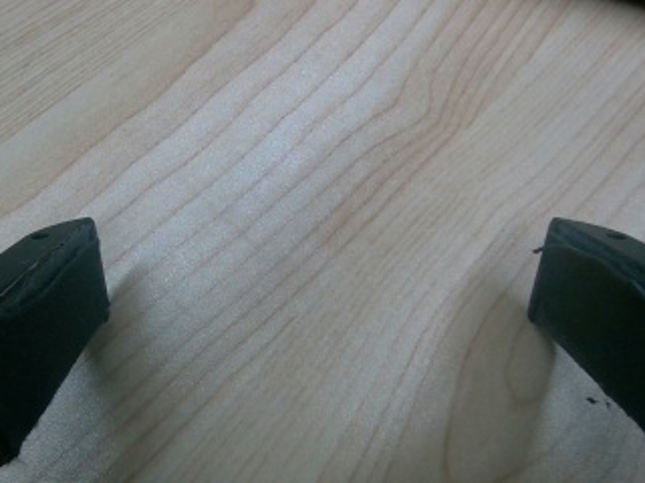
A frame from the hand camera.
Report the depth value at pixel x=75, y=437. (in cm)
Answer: Approximately 8.3 cm.
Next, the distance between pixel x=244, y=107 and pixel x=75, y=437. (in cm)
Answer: Approximately 8.8 cm.
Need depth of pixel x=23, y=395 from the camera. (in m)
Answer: Approximately 0.059 m.
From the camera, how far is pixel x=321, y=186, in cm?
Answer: Approximately 10.9 cm.
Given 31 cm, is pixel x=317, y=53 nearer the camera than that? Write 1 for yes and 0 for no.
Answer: 1
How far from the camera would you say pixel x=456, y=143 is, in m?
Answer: Approximately 0.118 m.
